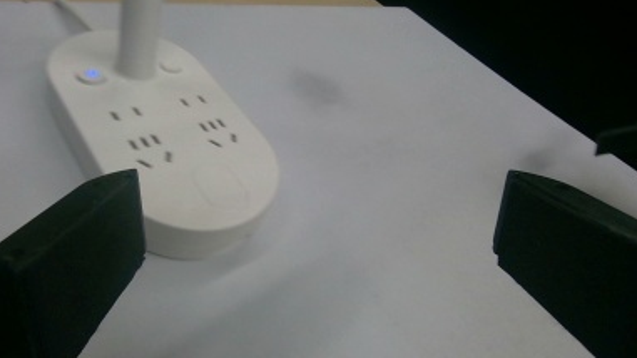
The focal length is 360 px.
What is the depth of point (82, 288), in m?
0.064
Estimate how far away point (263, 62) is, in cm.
36.0
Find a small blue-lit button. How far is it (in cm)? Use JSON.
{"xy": [89, 77], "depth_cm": 21.5}
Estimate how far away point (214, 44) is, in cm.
35.1
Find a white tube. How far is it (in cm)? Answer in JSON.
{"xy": [144, 4], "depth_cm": 19.7}
